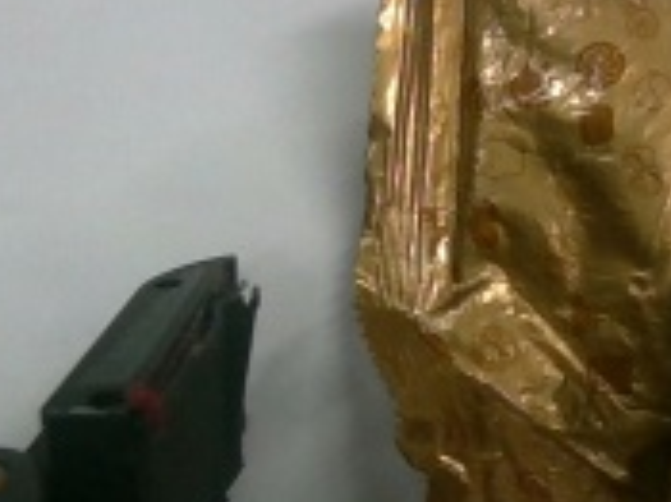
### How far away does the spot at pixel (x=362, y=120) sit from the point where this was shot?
12.7 centimeters

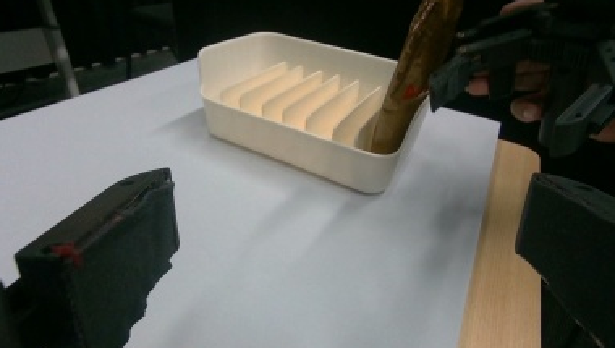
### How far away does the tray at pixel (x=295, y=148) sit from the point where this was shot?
33.8 centimeters

